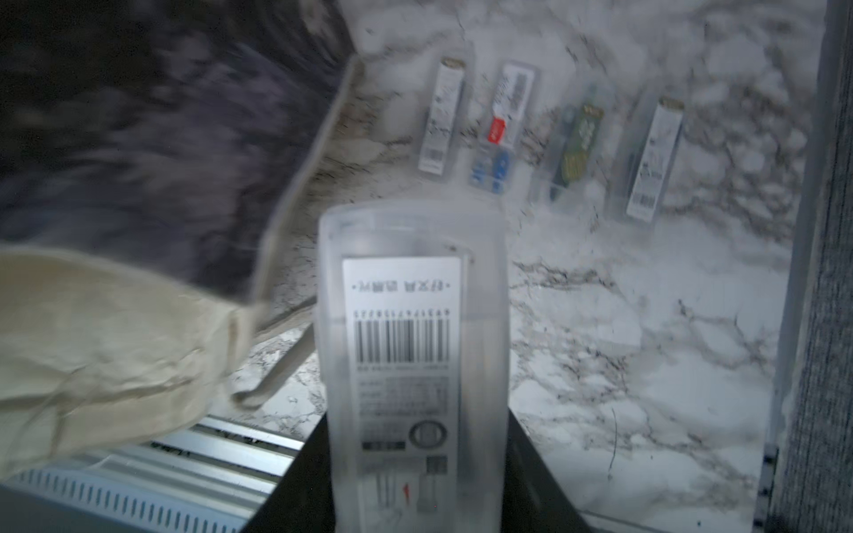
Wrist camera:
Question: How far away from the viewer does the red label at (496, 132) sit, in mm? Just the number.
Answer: 308

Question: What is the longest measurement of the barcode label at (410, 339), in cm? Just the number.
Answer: 2

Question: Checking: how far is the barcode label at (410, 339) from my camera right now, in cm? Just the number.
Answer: 7

